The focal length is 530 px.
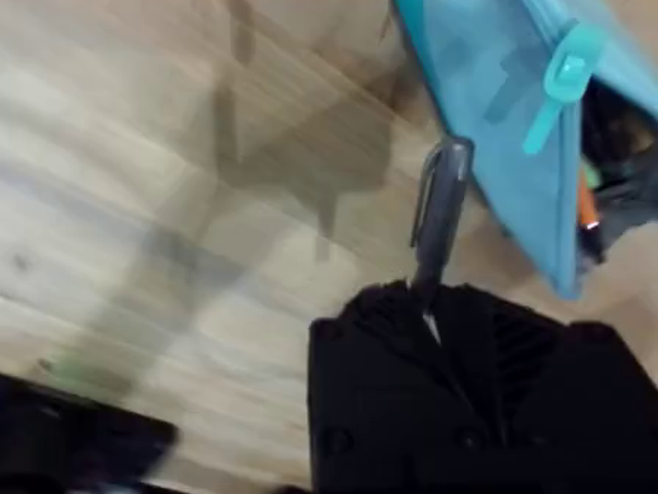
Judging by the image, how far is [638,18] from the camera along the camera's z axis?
0.343 m

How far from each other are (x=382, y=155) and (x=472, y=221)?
0.092 m

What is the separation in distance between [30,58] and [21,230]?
9.9cm

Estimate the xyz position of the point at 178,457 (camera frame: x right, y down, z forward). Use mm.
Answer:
(-125, 175, 434)

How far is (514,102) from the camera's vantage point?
0.877 feet

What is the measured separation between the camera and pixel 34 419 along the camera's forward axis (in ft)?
1.136

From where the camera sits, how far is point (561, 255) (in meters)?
0.298

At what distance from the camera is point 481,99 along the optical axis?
0.287m

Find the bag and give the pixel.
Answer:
(504, 128)

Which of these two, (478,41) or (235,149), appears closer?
(478,41)

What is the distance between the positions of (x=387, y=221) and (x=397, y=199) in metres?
0.017

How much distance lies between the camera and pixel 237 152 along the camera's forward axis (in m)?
0.316

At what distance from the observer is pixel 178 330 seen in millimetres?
369

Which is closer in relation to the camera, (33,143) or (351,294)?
(33,143)

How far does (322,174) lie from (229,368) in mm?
167

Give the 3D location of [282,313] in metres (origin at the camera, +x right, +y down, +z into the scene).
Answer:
(-0.034, 0.049, 0.387)

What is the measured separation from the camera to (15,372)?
35.1 cm
